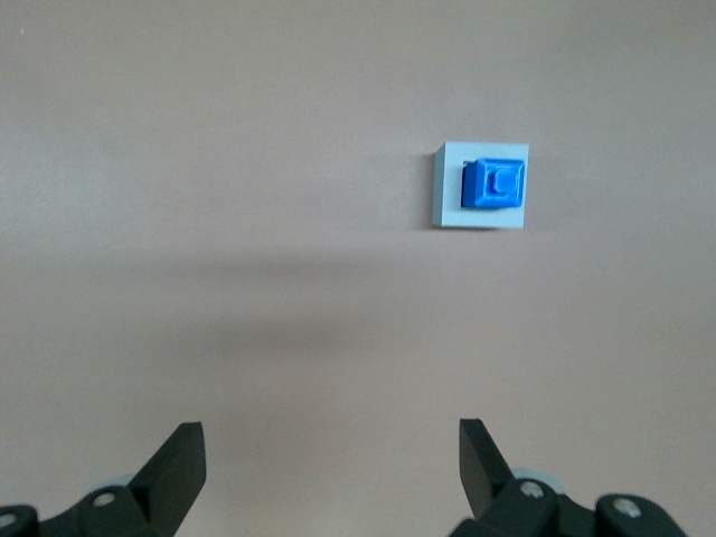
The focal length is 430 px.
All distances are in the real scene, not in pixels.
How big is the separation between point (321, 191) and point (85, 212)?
31.1 cm

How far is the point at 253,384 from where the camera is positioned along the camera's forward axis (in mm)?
585

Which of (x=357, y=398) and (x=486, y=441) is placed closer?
(x=486, y=441)

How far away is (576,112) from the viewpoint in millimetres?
538

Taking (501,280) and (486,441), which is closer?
(486,441)

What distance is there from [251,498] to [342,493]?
0.13m

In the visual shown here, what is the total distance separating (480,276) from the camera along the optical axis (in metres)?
0.56

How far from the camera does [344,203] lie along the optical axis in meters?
0.56

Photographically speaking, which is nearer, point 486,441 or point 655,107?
point 486,441

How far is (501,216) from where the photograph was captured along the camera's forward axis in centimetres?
47.6

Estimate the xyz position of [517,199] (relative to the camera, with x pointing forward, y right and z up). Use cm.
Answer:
(42.4, 15.2, 6.9)

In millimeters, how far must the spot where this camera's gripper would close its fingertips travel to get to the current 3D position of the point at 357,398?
448

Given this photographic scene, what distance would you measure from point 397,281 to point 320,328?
0.394 ft

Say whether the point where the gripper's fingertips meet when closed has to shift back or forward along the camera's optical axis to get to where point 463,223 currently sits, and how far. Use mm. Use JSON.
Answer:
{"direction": "forward", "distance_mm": 322}

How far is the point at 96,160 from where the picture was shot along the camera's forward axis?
21.74 inches

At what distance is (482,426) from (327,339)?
0.45 meters

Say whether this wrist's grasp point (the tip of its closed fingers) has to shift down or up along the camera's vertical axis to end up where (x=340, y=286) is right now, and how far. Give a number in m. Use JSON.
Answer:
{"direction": "up", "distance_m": 0.030}

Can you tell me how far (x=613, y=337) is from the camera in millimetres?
571

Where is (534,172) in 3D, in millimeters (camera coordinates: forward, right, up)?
(547, 218, 123)

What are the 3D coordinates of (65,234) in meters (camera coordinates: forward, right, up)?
(0.564, -0.393, 0.046)

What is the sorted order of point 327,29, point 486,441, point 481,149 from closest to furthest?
point 486,441 → point 481,149 → point 327,29

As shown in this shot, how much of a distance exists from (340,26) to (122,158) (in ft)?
1.06

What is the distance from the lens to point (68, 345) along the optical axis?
1.906ft

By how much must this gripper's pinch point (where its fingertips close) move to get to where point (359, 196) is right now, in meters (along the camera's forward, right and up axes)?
(0.399, 0.005, 0.147)

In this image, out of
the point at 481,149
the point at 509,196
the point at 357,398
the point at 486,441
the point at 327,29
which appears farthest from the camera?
the point at 357,398

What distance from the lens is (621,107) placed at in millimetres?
537

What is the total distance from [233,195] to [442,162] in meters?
0.27
